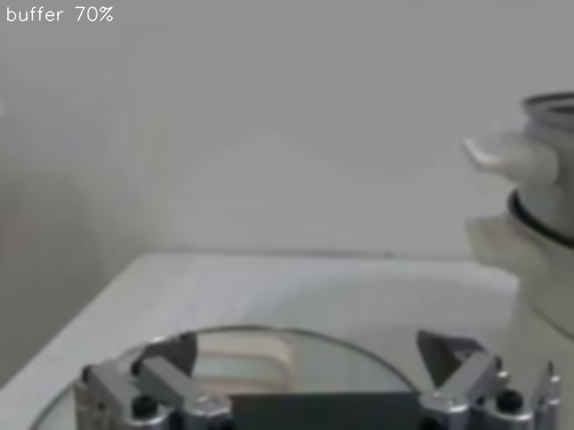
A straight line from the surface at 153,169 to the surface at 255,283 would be 204 mm long.
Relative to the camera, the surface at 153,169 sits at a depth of 701 mm.
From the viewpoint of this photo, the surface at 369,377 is 444 mm away.
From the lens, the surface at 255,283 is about 630 mm away.
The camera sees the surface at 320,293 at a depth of 605 mm.
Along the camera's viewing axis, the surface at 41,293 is 773 mm out.
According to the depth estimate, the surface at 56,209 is 732 mm from the camera.
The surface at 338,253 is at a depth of 711 mm.
